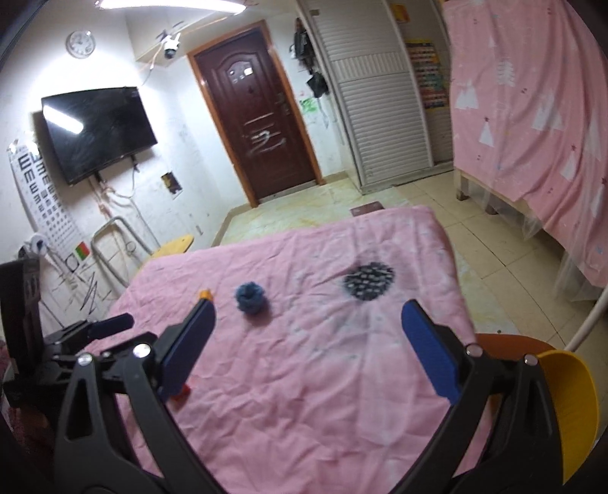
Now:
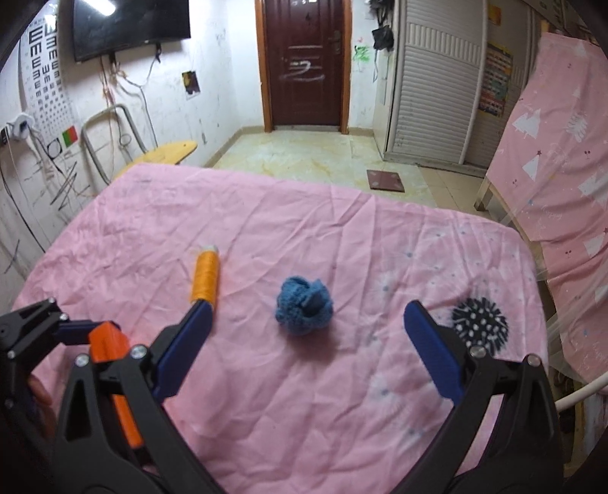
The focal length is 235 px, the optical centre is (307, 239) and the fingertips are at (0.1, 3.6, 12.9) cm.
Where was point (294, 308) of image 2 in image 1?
[240, 297]
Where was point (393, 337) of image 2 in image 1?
[303, 301]
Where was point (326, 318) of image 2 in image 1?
[259, 299]
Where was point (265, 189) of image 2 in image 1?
[233, 251]
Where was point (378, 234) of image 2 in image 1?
[297, 252]
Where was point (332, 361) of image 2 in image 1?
[269, 322]
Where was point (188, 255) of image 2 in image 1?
[195, 298]
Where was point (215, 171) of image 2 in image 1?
[204, 250]
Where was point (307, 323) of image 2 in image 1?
[249, 303]
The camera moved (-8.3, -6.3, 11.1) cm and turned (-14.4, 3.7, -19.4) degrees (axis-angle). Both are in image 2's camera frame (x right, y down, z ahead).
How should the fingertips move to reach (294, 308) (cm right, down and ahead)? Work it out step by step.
In image 1: (240, 297)
Lens distortion: small
Without the rotation = (240, 297) rotated by (14.4, -3.7, 19.4) degrees = (219, 210)
Parallax in y = 210 - 308 = -98 px
Pixels from centre = 210 - 239 = -29 px
Depth = (focal length · move down - pixels from centre · move ahead) / parallax = (235 · (-6.3) - (-29) · 11.1) / (-98) = (-1480.5 - (-321.9)) / (-98) = -1158.6 / (-98) = 11.8 cm
Right of the camera = (x - centre x) · depth / focal length = (294 - 307) · 11.8 / 235 = -0.7 cm
Down from the camera = (y - centre y) · depth / focal length = (308 - 239) · 11.8 / 235 = 3.5 cm
From the fingertips = (right, down, depth) - fingertips = (-0.7, 3.5, 11.8) - (0.1, 3.6, 12.9) = (-0.8, -0.1, -1.1) cm
Between the fingers? yes
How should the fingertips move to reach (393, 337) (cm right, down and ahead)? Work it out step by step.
In image 1: (303, 301)
Lens distortion: too large to triangulate
Depth ≈ 12.8 cm
Right of the camera ≈ 5.2 cm
Down from the camera ≈ 6.0 cm
From the fingertips = (right, down, depth) - fingertips = (5.2, 6.0, 12.8) - (0.1, 3.6, 12.9) = (5.1, 2.4, -0.1) cm
Between the fingers? no
